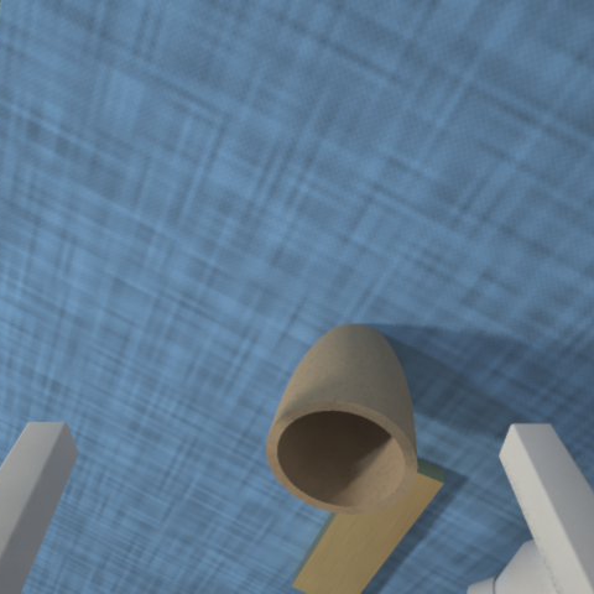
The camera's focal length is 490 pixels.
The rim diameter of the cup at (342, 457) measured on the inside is 38 mm.
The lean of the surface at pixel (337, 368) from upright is 3°.
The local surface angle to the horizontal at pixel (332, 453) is 86°.
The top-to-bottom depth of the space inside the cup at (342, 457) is 55 mm.
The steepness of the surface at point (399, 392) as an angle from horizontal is 87°.
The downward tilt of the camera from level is 61°.
